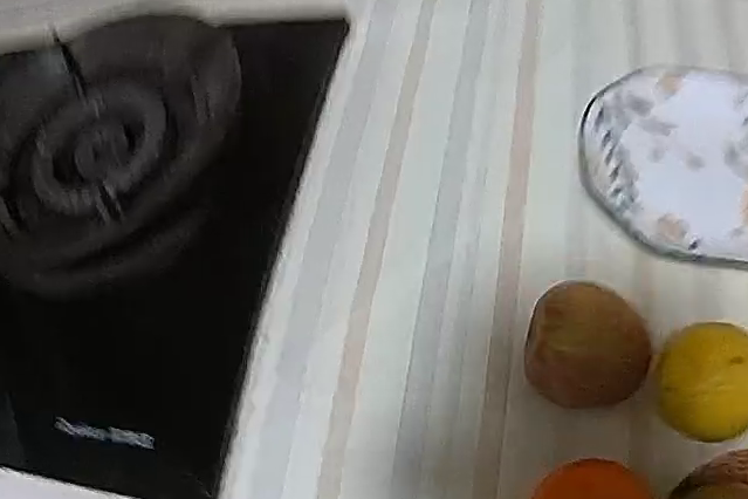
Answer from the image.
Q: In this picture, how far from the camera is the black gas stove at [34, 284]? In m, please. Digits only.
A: 0.453
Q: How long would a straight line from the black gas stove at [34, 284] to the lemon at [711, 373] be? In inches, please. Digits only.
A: 17.7
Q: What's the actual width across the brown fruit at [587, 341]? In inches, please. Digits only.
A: 2.6
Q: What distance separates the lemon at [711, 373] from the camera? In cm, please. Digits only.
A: 34.1
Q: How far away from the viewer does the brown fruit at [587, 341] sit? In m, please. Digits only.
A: 0.355
